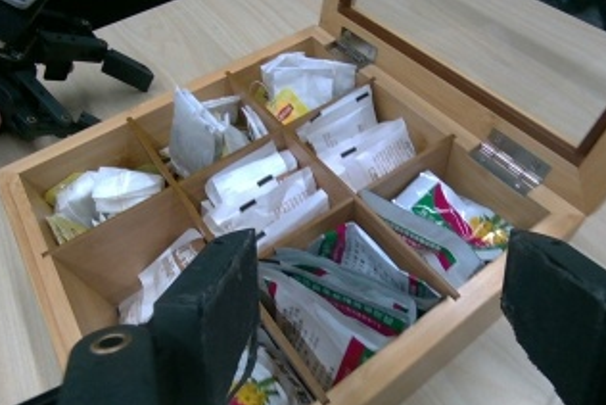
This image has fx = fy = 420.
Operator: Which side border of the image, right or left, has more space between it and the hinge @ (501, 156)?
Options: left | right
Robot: left
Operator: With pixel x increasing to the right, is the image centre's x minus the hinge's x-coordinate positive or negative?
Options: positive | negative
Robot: negative
